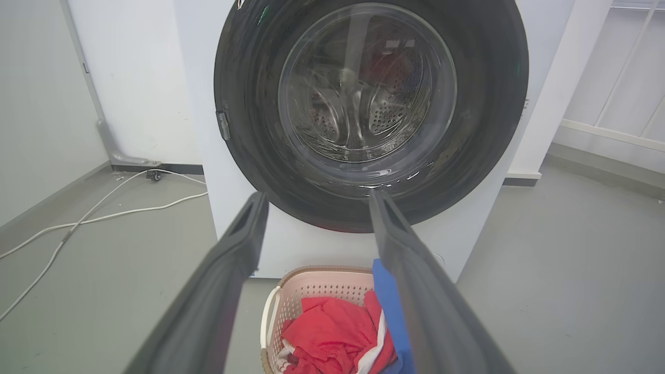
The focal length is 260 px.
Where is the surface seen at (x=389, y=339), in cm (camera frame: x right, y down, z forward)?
(10.3, 27.8, 43.6)

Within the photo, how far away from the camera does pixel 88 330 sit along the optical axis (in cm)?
54.4

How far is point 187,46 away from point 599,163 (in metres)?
1.99

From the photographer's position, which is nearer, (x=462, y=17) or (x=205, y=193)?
(x=462, y=17)

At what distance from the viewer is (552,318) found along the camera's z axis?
0.62 metres

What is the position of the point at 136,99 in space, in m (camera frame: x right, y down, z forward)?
(-0.778, -0.324, 1.000)

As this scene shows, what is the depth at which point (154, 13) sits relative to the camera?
0.85m

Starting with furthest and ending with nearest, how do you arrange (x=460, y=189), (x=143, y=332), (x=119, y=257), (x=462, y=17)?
(x=119, y=257)
(x=143, y=332)
(x=460, y=189)
(x=462, y=17)

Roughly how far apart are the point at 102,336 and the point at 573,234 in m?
1.48

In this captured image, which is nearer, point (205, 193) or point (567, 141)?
point (205, 193)

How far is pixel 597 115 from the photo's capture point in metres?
1.41

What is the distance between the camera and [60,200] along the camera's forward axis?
3.054ft

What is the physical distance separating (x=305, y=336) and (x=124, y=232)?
73.7 centimetres

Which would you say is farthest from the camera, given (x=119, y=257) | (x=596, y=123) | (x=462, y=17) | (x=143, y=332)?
(x=596, y=123)

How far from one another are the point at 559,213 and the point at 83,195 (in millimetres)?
1944

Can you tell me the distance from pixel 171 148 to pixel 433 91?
110.2cm

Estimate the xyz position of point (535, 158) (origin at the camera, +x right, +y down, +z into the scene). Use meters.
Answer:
(0.945, -0.100, 1.142)

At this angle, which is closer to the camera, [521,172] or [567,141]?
[521,172]

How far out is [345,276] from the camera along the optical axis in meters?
0.55

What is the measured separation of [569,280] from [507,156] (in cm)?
56.9

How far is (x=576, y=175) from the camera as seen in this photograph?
131.8 cm

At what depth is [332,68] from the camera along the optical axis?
1.454 feet

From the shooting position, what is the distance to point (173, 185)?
1.08 m
